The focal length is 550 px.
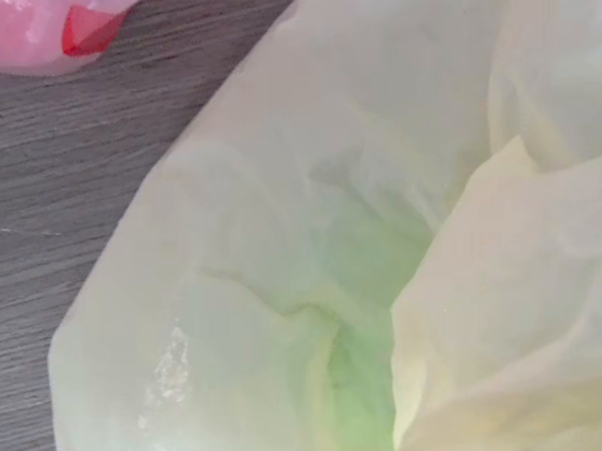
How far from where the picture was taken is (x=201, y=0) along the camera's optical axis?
207mm

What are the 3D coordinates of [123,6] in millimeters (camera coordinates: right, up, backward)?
(-47, 55, -164)

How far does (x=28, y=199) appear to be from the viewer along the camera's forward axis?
215mm

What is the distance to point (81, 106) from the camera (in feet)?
0.697

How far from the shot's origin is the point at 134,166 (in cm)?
21.0

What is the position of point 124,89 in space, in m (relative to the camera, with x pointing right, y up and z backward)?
(-0.061, 0.044, -0.210)

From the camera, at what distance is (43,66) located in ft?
0.554

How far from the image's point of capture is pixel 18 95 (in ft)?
0.705

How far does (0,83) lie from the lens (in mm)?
216

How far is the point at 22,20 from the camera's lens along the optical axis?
15.5 centimetres

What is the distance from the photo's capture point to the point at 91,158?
0.696 feet
